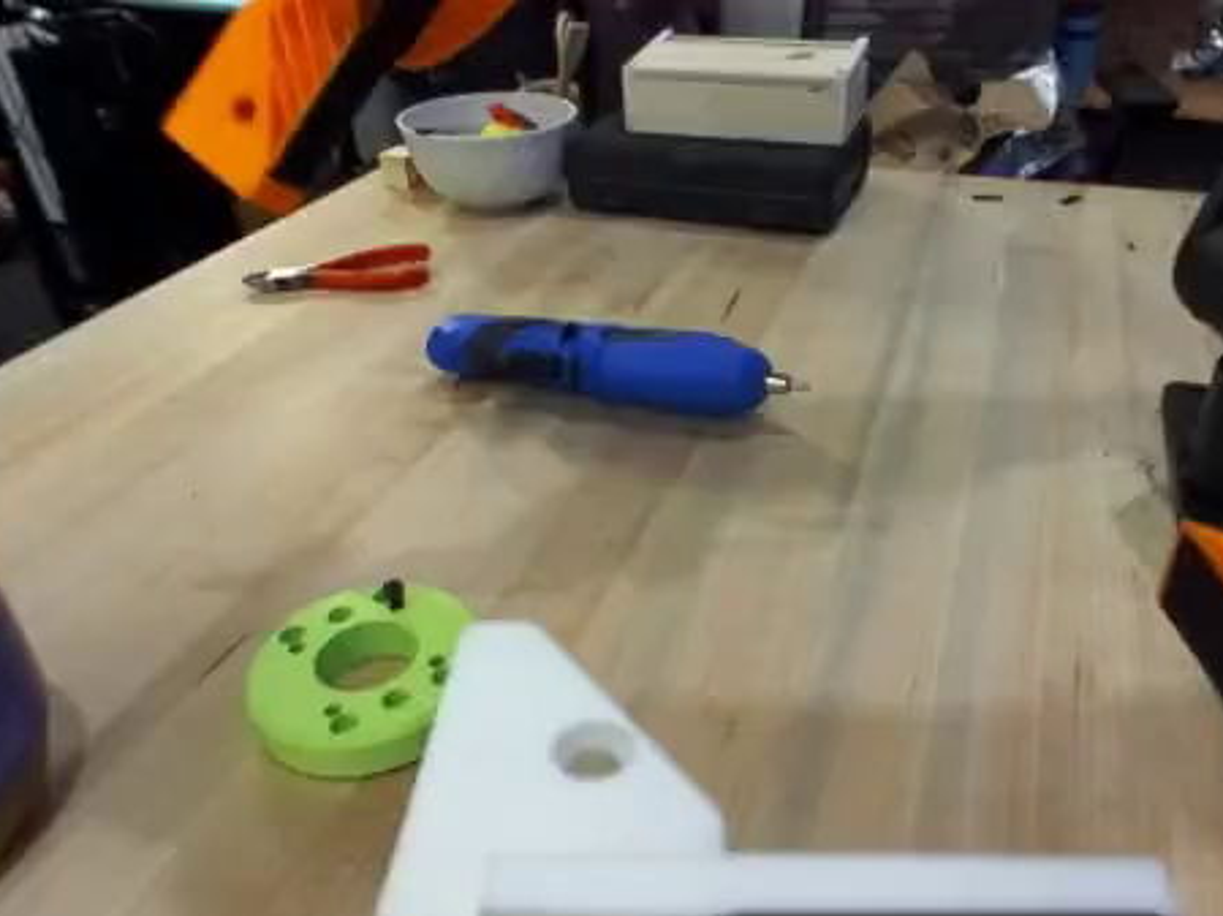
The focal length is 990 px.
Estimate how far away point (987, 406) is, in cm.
56.7
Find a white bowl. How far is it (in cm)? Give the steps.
Position in the image: (498, 172)
Edges: (409, 150), (561, 150)
Apparent size = 561 - 409 = 152 px
True size ≈ 12.4 cm
Distance from the camera = focal length · true size / apparent size = 990 · 12.4 / 152 = 80.8 cm
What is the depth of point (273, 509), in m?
0.491
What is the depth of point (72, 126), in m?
2.399
